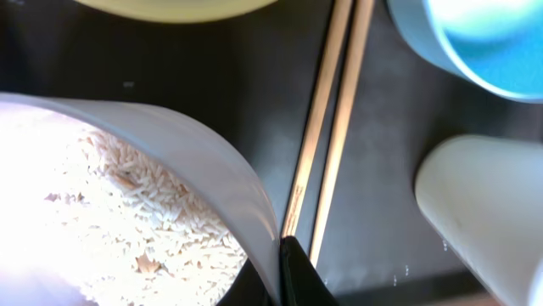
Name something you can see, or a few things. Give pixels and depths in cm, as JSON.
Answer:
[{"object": "chopsticks", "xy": [340, 101], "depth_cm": 14.3}, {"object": "white bowl", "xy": [212, 161], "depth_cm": 8.5}]

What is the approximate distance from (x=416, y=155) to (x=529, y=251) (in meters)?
0.078

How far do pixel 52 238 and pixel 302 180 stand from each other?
0.121m

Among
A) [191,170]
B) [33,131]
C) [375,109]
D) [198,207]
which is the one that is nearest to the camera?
[191,170]

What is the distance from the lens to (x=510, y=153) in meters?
0.121

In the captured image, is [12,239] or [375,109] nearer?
[12,239]

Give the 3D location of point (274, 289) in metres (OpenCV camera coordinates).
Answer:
(0.000, 0.031, 0.063)

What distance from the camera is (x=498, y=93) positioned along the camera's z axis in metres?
0.106

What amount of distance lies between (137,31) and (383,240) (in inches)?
7.26

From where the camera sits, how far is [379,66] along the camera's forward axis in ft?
0.474

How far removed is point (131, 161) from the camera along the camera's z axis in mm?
121

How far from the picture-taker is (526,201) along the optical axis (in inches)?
3.91

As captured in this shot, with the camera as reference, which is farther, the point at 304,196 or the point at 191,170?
the point at 304,196

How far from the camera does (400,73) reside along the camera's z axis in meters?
0.147

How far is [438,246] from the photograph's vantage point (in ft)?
0.616

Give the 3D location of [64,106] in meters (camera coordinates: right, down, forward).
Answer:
(-0.049, -0.011, 0.064)

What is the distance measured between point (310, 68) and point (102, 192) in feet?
0.379

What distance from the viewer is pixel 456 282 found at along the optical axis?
200mm
